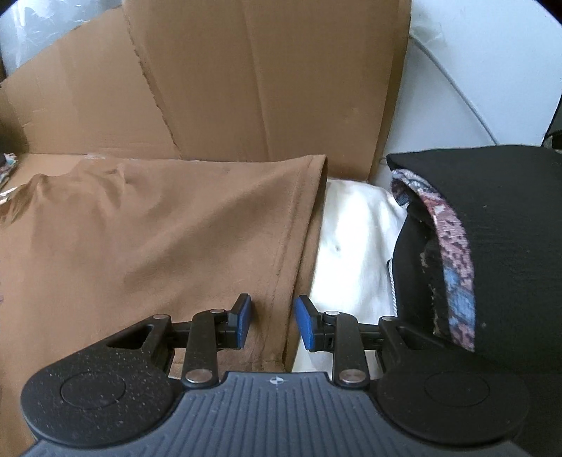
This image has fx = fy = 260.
> the black bag @ x=499, y=246 further from lens than the spot at x=55, y=219
Return a boolean.
false
> Need the closer of the spot at x=156, y=250 and the spot at x=295, y=164 to the camera.
spot at x=156, y=250
> In three-dimensional space, how far apart are the black bag @ x=499, y=246 and the spot at x=167, y=156 (meters)? No need to be exact. Number only.
0.34
> I want to know how far the spot at x=167, y=156 is from the camera. (Unit: meters) No need to be exact. Number only.
0.30
